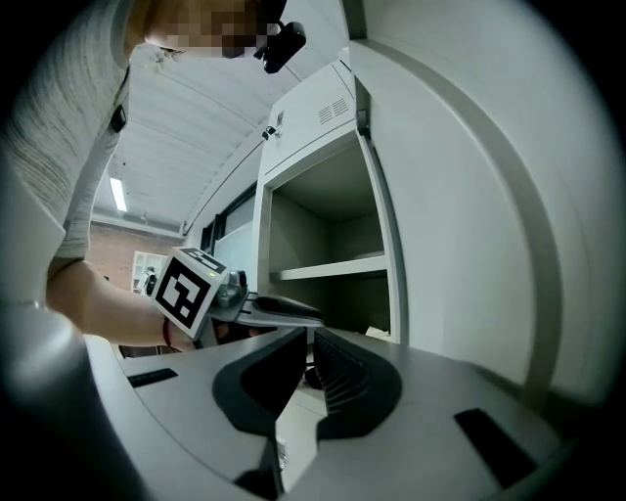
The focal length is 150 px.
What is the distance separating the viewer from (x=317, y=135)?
24.6 cm

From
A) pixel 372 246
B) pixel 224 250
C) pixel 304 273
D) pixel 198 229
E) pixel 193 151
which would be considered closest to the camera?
pixel 304 273

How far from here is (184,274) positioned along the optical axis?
0.120m

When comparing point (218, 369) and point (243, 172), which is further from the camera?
point (243, 172)

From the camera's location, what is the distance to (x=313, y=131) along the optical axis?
25.5 cm

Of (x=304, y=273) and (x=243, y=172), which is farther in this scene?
(x=243, y=172)

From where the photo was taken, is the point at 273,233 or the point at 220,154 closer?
the point at 273,233

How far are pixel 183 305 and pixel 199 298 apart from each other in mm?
24

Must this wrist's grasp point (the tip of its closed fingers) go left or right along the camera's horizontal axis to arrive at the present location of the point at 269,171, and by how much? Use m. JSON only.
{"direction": "left", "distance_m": 0.095}

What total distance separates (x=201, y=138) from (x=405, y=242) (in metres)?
2.084

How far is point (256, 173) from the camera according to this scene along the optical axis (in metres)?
1.667

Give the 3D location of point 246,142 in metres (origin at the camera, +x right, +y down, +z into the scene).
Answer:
(-0.742, -1.243, 1.378)

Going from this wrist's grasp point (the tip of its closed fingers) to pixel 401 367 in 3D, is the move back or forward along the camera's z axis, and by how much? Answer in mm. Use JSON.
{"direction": "back", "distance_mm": 57}

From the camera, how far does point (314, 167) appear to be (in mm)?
271

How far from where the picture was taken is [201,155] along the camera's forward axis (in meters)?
1.373

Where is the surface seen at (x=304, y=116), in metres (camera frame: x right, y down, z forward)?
(-0.019, -0.326, 0.285)

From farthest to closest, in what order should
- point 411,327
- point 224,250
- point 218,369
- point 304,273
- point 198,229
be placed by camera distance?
point 198,229
point 224,250
point 304,273
point 411,327
point 218,369

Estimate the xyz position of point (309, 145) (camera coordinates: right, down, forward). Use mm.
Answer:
(-6, -210, 255)

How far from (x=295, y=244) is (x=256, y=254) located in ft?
0.433

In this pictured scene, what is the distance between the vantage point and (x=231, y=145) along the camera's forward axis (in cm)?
137.6

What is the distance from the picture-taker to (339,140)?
216mm

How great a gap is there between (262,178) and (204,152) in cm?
186.2

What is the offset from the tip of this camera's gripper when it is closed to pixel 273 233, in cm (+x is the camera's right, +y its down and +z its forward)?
(-8.5, -9.7, 23.6)

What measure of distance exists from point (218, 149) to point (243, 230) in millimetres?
1049

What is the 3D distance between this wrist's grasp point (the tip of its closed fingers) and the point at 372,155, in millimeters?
217

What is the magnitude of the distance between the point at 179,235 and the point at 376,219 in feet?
11.778

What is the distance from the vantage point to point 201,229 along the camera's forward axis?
258.9cm
